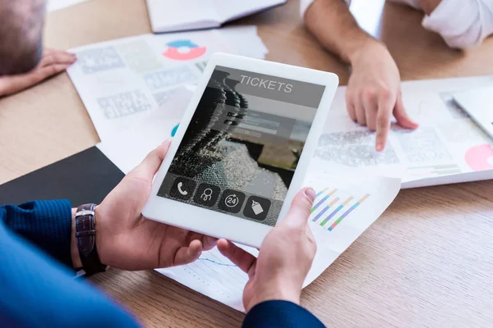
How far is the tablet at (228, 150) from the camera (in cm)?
55.4
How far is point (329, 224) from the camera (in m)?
0.58
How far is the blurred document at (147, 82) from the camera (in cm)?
83.9
